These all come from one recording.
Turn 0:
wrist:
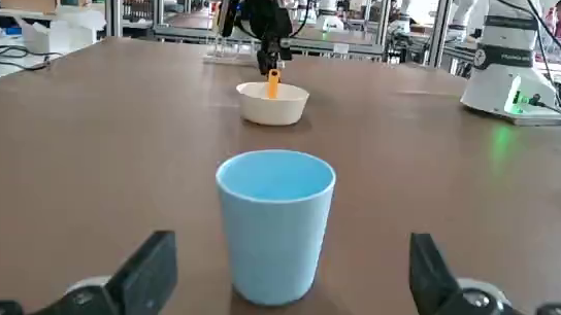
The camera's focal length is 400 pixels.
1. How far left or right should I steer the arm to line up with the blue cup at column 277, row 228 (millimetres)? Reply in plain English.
16 millimetres left to line up with the blue cup at column 277, row 228.
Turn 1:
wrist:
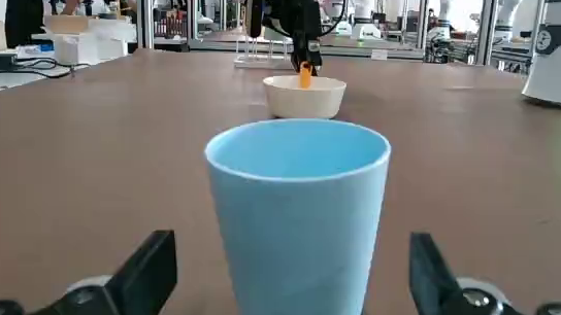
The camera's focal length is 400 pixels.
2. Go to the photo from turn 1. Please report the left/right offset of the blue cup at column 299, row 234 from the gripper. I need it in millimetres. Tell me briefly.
Estimate: 2 millimetres right.
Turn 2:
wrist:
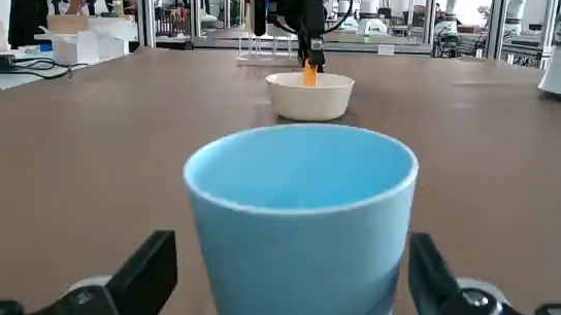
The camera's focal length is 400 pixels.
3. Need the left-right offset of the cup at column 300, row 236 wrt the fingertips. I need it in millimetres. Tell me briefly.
5 millimetres right, approximately.
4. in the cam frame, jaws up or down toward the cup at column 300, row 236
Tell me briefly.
Up, toward the cup at column 300, row 236.
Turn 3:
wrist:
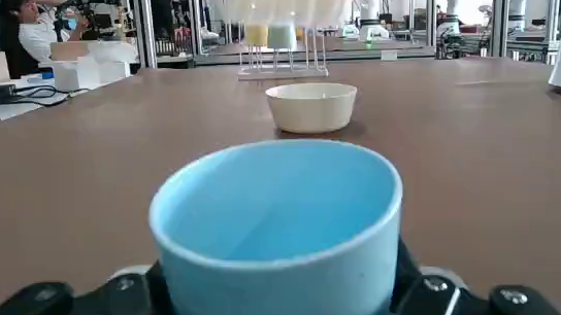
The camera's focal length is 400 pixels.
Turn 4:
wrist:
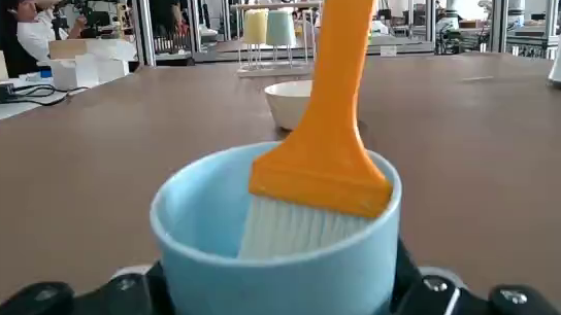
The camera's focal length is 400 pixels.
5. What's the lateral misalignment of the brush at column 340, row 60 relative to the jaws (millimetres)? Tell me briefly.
Around 16 millimetres right.
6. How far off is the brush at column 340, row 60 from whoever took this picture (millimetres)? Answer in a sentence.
The depth is 115 millimetres.
